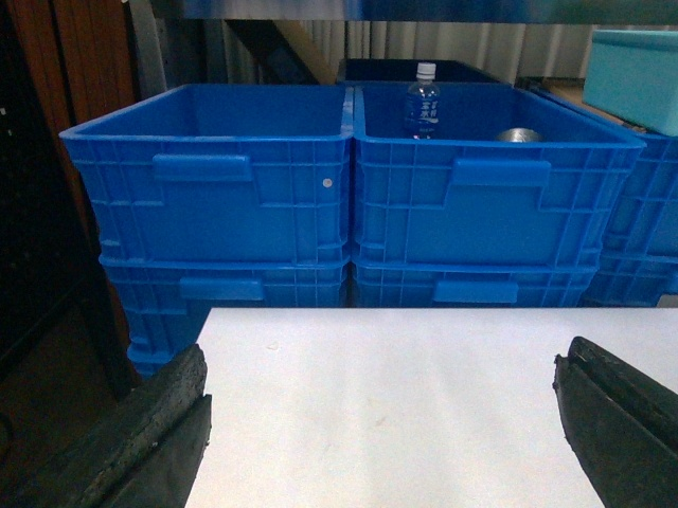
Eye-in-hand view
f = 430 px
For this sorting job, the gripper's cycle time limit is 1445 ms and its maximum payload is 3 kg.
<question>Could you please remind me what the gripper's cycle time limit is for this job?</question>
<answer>The gripper's cycle time limit for this job is 1445 ms.</answer>
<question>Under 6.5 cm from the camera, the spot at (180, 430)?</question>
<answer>Nope.</answer>
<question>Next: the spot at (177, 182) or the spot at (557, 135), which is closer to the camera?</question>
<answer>The spot at (177, 182).</answer>
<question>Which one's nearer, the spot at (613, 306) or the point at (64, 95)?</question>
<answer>The spot at (613, 306) is closer.</answer>
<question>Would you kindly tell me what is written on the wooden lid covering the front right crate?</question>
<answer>I'm afraid the front right crate has no wooden lid; it is open at the top.</answer>
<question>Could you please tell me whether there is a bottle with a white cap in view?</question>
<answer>Yes, there is a bottle with a white cap in view.</answer>
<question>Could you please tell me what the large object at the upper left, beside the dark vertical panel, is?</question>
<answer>It is a blue plastic crate, stacked on top of another one.</answer>
